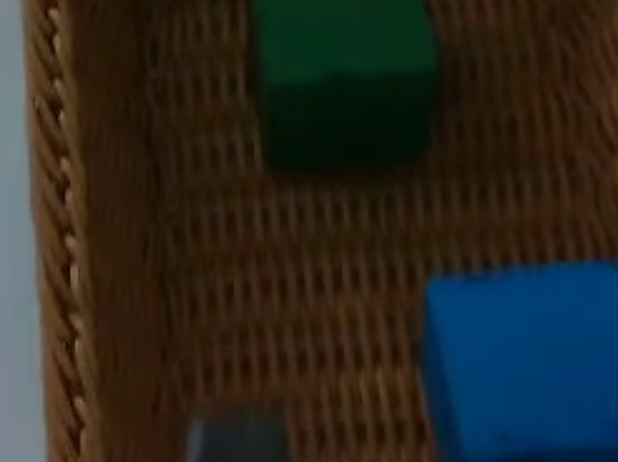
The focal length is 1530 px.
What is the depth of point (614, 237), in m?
0.448
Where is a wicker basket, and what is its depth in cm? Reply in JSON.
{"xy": [71, 214], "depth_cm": 40.5}
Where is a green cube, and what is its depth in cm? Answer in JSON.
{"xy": [342, 53], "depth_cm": 42.9}
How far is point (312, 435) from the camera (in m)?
0.423
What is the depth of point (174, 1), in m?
0.505
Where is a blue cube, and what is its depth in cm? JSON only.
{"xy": [543, 390], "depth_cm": 37.0}
